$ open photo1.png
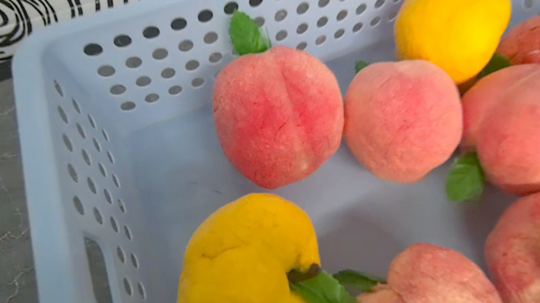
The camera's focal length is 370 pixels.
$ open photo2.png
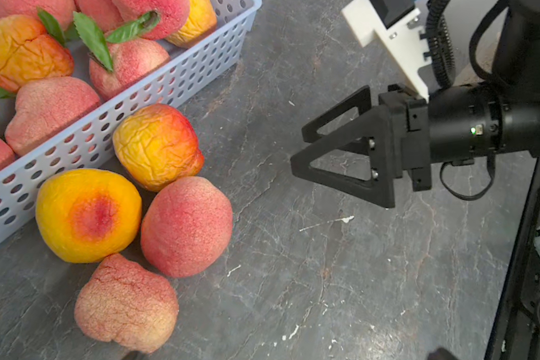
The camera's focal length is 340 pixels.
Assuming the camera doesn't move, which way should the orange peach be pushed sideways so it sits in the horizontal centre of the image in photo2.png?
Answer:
Right
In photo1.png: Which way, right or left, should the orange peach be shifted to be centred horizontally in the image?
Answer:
Left
